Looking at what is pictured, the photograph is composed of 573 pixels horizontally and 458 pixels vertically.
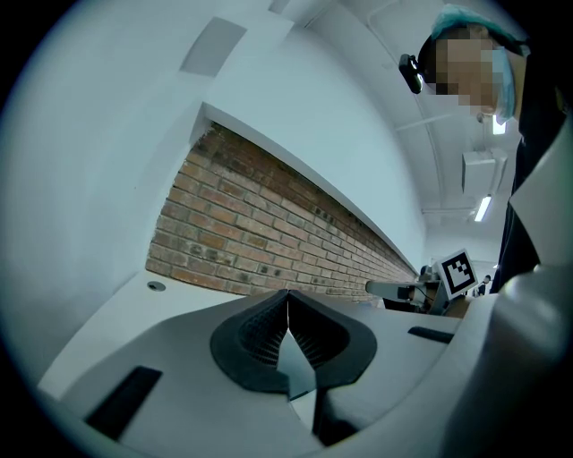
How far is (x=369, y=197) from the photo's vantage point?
87.5cm

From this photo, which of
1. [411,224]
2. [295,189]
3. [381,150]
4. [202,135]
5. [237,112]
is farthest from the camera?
[411,224]

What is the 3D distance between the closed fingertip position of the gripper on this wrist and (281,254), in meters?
0.588

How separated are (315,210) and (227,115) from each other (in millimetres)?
649

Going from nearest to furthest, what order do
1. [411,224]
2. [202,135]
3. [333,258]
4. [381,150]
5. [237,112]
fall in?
[237,112] < [202,135] < [333,258] < [381,150] < [411,224]

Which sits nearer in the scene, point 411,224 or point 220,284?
point 220,284

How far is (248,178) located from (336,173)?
0.455 meters

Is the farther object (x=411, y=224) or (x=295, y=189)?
(x=411, y=224)

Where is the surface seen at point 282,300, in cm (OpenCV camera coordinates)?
(-0.3, 5.7, 9.4)

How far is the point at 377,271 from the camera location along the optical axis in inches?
51.90

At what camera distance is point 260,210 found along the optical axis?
24.72 inches

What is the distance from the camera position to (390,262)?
1.560m

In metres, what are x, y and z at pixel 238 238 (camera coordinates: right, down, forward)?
(-0.212, 0.059, 0.576)

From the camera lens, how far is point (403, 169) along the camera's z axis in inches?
56.94

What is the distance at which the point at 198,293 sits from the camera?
0.433m

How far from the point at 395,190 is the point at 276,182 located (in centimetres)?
133.6

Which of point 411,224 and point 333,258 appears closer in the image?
point 333,258

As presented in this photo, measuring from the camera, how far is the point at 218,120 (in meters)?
0.435

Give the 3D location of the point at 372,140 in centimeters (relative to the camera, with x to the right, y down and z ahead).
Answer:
(74.7, -73.2, 95.1)

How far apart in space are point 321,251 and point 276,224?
0.368 metres

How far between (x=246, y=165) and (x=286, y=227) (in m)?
0.367

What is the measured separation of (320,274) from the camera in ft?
2.742

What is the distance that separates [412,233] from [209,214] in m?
2.635

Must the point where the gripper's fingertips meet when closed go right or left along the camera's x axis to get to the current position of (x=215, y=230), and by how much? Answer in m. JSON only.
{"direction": "left", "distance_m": 0.305}

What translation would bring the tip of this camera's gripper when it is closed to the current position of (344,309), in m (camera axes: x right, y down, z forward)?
(0.027, -0.002, -0.038)

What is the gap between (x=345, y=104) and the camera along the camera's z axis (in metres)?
0.758

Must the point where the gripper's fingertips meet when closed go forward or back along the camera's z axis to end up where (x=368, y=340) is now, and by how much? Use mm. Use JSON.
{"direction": "back", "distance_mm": 67}
